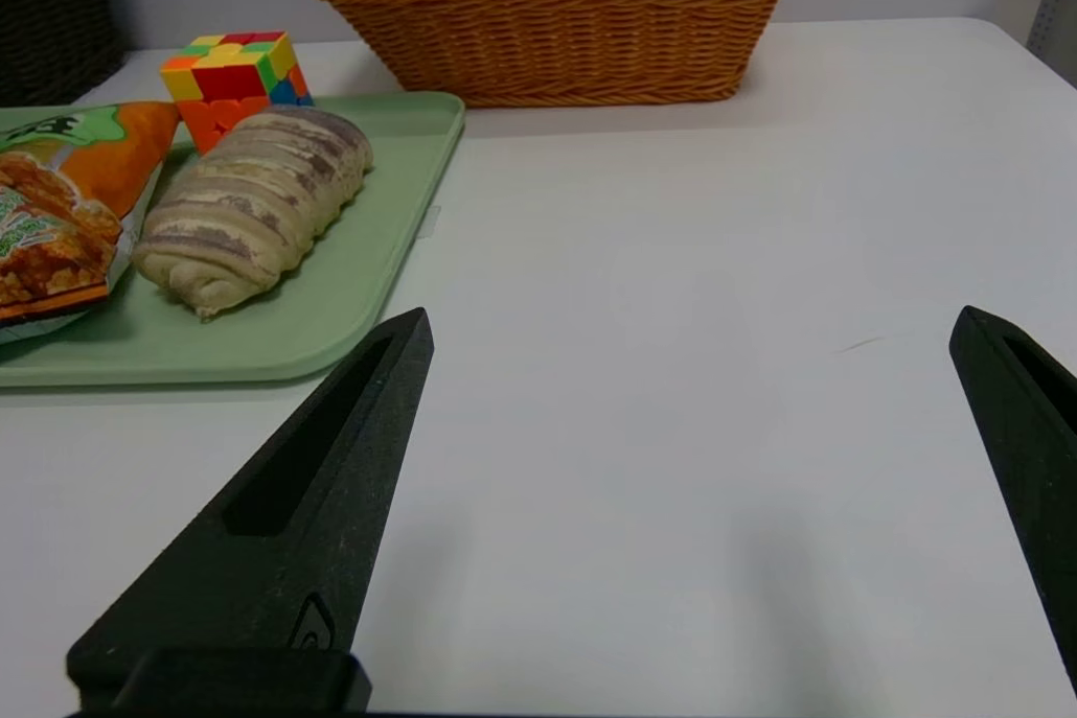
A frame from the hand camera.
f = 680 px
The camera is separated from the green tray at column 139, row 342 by 29 cm.
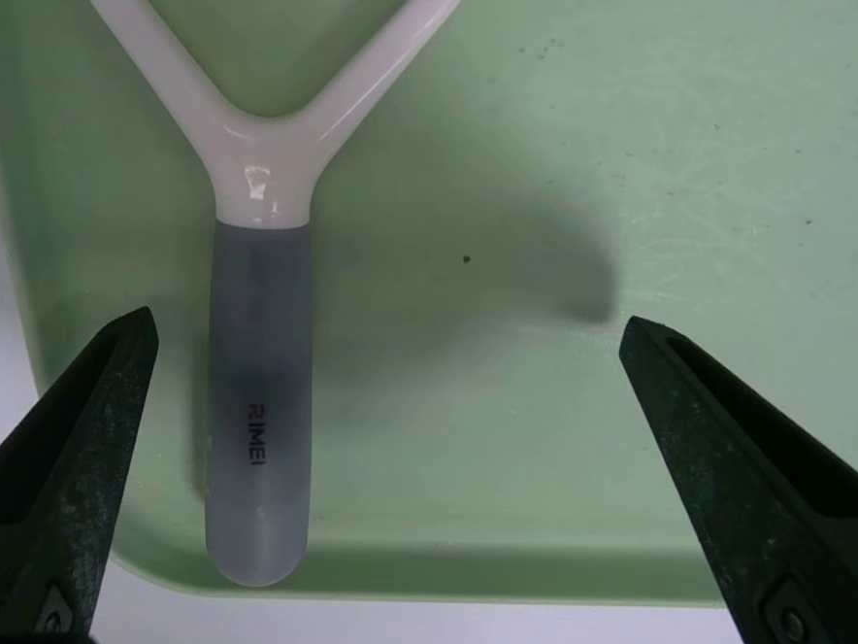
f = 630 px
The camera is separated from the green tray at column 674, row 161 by 12 cm.
